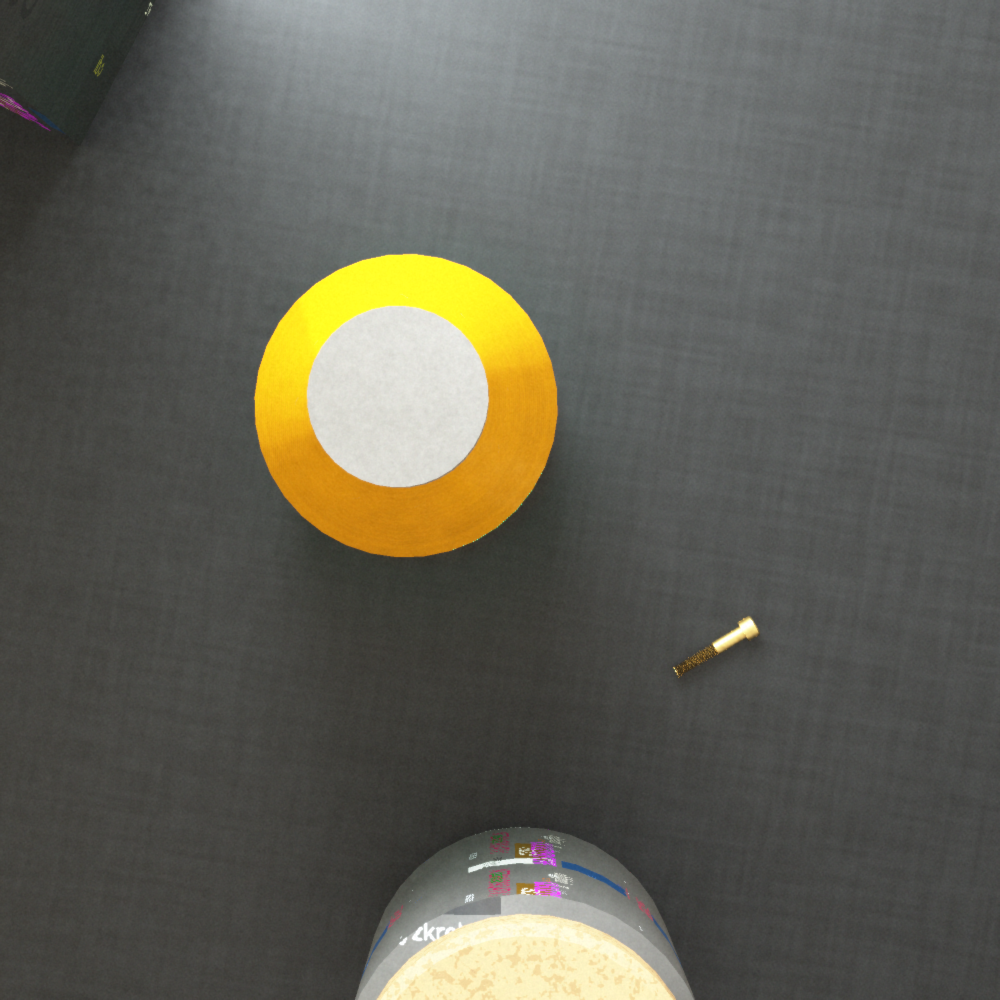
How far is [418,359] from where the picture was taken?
20.66 inches

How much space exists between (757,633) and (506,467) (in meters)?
0.130

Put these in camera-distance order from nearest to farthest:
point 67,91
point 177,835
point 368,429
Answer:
1. point 368,429
2. point 67,91
3. point 177,835

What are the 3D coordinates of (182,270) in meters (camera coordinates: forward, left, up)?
(0.675, 0.067, 0.049)

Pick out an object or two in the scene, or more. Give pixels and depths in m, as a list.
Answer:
- bolt (720, 645): 0.671 m

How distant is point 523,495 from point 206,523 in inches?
4.93

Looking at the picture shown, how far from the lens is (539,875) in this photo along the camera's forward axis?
1.907 ft

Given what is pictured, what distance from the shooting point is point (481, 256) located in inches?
26.59

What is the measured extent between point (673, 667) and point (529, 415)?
0.127 metres

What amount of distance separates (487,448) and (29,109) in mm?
139

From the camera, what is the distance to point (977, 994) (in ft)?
2.214

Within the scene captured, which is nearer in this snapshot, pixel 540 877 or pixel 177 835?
pixel 540 877

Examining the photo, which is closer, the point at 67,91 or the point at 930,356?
the point at 67,91

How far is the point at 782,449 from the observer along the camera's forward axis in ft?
2.215

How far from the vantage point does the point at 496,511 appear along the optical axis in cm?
56.6

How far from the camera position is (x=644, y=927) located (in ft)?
1.868

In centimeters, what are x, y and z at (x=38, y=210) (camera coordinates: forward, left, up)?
(67.6, 9.8, 6.2)

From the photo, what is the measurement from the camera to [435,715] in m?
0.675
